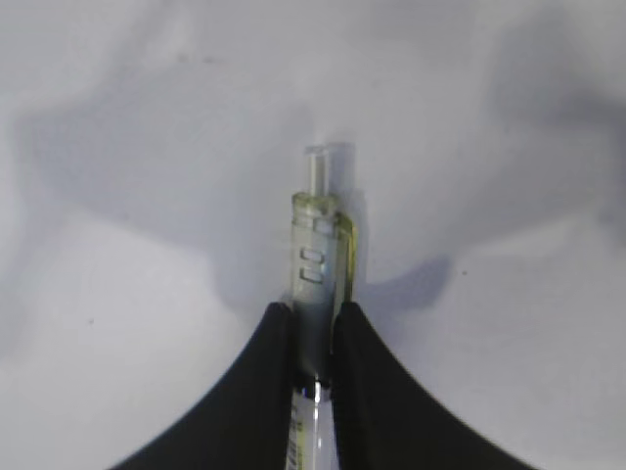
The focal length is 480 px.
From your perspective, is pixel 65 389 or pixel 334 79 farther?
pixel 65 389

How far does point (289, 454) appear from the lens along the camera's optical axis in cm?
12.2

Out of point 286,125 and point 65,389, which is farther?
point 65,389

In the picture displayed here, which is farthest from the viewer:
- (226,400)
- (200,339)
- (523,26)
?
(200,339)

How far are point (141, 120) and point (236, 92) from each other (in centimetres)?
2.3

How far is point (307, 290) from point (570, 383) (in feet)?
0.257

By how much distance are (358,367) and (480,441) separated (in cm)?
2.6

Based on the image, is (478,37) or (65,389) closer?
(478,37)

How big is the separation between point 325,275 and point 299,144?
0.102ft

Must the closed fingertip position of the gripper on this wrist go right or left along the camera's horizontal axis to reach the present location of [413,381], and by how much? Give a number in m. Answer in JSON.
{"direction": "right", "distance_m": 0.018}

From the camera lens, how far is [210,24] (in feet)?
0.346

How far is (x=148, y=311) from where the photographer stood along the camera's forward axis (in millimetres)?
125

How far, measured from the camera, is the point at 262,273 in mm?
122

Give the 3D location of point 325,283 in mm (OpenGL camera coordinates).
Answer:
(2, -16, -111)

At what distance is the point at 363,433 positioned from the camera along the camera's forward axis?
0.233 feet

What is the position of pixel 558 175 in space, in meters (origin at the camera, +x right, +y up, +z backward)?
(0.058, 0.010, -0.114)

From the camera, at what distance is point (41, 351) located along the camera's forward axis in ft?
0.422

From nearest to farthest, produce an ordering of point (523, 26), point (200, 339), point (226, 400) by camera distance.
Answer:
point (226, 400) < point (523, 26) < point (200, 339)

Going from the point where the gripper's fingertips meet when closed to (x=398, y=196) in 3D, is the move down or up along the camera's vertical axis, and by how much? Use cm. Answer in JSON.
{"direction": "up", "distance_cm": 3.0}

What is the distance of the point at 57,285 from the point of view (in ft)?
0.404

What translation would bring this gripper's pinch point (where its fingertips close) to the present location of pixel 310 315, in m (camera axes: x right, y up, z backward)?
(0.000, 0.002, 0.009)

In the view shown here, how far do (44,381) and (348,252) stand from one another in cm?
9.1

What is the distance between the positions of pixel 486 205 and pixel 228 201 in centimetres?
6.2

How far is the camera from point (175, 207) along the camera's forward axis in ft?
0.383

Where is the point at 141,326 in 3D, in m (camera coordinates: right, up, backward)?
(-0.046, -0.029, -0.126)

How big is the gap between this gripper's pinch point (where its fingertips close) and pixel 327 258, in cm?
2.0

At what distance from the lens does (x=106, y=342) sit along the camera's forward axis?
12.8cm
